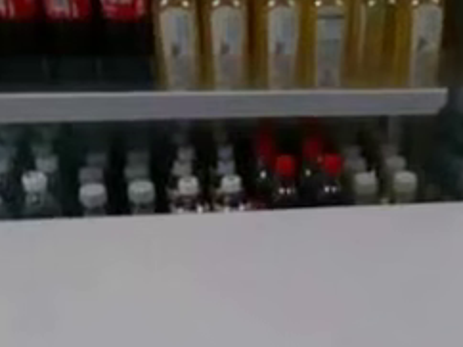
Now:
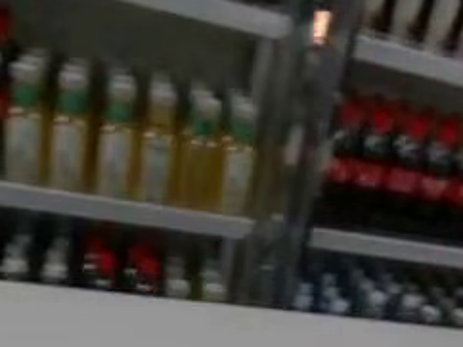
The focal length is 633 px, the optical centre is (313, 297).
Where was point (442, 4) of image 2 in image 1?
out of view
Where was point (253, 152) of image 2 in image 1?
[441, 1]
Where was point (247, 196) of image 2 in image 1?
[439, 59]
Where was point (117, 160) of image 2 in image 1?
[284, 40]
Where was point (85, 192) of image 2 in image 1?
[252, 88]
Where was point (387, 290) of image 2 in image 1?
out of view
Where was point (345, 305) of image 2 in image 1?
out of view
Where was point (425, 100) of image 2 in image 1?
out of view
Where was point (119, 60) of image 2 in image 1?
out of view
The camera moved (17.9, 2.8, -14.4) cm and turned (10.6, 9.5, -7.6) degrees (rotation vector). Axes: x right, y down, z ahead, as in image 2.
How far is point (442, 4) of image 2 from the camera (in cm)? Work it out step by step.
Same point in image 1: out of view, so can't triangulate
Depth ≈ 115.4 cm
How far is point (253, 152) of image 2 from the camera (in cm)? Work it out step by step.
Same point in image 1: (441, 1)
Lens distortion: small
With the camera's turn undone = (441, 1) rotated by (-10.6, -9.5, 7.6) degrees = (357, 149)
Disparity in x = 357 − 253 = 104 px
Pixels from centre = 357 − 313 = 44 px
Depth = (focal length × move right − pixels from centre × move ahead) / disparity = (633 × 17.9 − 44 × (-14.4)) / 104 = (11330.7 − (-633.6)) / 104 = 11964.3 / 104 = 115.0 cm
